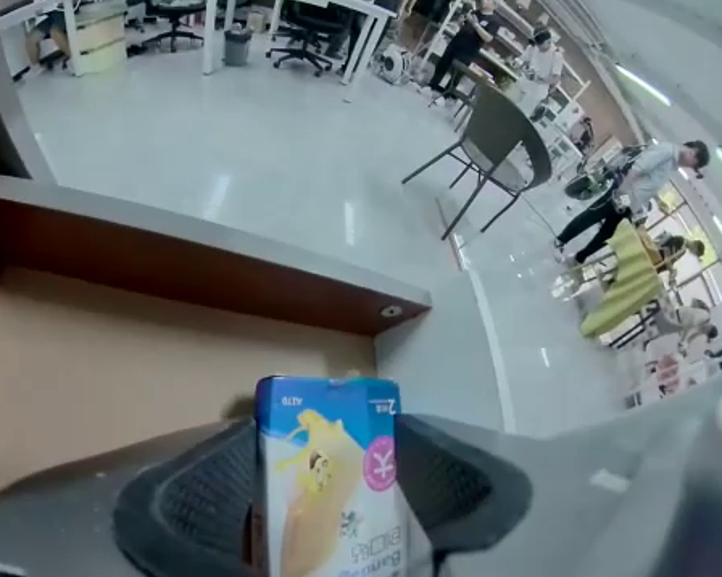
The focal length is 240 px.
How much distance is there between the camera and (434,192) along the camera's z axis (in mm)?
1522

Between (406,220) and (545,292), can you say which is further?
(545,292)

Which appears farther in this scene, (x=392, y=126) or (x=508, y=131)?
(x=392, y=126)

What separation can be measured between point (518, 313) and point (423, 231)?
743 millimetres

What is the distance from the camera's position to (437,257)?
1.22 metres

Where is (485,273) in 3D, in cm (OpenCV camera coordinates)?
(71.6, -9.0, 135.4)

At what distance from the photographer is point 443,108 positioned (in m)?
2.95

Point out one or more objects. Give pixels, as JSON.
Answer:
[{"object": "drawer", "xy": [124, 355]}, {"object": "packet", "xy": [332, 506]}]

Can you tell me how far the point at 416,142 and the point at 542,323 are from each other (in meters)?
1.61

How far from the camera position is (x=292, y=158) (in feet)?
3.67

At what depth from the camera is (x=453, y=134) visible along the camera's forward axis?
7.947ft

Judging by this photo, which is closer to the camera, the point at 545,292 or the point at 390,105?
the point at 545,292

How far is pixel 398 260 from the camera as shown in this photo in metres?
1.08

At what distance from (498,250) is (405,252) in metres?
0.84

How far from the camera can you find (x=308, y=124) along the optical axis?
133.8 cm

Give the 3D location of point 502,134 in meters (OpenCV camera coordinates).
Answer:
(0.619, -0.652, 0.903)

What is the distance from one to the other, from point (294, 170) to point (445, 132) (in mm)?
2044

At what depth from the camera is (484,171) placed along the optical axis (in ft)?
3.53
